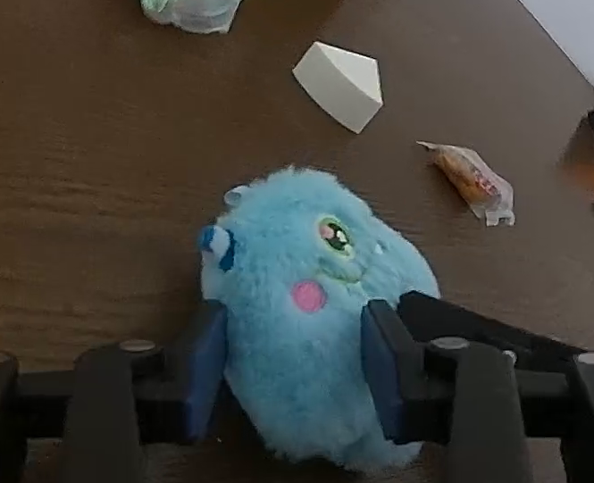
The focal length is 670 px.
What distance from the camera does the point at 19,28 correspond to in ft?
0.718

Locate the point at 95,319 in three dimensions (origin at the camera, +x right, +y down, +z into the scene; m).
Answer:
(-0.053, 0.021, 0.170)

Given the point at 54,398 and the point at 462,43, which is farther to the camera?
the point at 462,43

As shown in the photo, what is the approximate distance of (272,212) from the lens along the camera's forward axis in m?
0.163

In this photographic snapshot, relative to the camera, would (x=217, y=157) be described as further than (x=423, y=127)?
No

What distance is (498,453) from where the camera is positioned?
0.071m

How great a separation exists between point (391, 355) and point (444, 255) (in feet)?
0.607

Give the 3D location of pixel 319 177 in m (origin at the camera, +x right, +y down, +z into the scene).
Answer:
(0.006, -0.017, 0.175)

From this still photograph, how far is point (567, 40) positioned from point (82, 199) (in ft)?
2.527

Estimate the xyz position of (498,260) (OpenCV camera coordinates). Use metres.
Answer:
(0.099, 0.011, 0.319)

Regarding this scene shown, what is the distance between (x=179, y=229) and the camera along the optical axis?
0.682 feet

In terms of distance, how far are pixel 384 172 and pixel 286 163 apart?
0.060 metres

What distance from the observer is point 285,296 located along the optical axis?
0.148 m

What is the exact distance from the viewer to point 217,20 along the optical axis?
27.7cm

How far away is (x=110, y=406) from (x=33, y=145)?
0.133 m

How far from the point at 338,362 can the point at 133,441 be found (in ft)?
0.246

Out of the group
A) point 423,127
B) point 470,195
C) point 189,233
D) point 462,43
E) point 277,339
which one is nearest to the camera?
point 277,339

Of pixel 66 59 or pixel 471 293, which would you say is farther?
pixel 471 293

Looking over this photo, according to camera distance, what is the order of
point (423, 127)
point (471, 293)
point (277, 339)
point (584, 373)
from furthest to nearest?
point (423, 127) → point (471, 293) → point (277, 339) → point (584, 373)

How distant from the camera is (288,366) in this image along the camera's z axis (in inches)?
5.61

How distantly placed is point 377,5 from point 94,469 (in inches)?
17.18

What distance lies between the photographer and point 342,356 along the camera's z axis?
14.5 cm

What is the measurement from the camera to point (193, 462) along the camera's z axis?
15.6 cm
